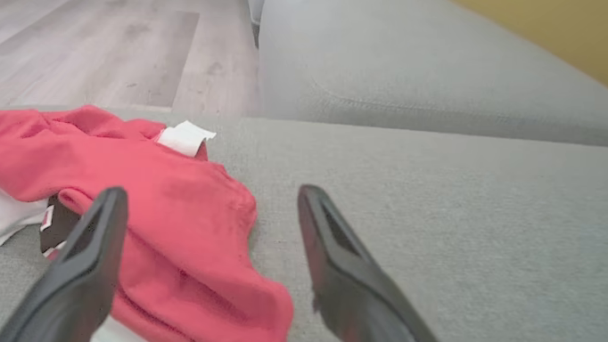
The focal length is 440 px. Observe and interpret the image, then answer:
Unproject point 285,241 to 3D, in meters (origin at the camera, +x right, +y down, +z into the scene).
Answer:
(-0.012, 0.045, 0.279)

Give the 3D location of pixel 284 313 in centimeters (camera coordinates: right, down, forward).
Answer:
(-0.8, 5.6, 17.5)

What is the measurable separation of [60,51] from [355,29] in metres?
1.197

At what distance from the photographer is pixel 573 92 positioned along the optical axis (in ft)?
2.495

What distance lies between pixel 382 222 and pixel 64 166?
0.682 feet

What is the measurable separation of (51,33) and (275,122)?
1.658 metres

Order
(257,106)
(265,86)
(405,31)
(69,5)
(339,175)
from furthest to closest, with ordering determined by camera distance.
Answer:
1. (69,5)
2. (257,106)
3. (265,86)
4. (405,31)
5. (339,175)

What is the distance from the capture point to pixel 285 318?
17.6 cm

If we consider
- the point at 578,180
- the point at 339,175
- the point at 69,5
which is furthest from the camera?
the point at 69,5

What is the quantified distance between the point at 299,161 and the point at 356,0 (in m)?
0.842

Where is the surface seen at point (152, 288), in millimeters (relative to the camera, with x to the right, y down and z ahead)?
(-63, 49, 175)

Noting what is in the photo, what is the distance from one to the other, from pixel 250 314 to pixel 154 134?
0.163 m

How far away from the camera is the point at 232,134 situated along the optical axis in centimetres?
39.9

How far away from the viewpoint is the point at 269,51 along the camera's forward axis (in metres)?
1.107

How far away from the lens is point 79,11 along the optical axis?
1.967m

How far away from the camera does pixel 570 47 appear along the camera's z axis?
103.7 cm

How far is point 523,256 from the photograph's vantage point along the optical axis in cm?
31.1

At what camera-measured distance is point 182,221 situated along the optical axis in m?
0.199

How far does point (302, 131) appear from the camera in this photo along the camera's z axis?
1.407 ft

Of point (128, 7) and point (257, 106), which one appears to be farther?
point (128, 7)

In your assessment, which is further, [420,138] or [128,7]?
[128,7]

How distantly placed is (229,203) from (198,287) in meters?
0.079
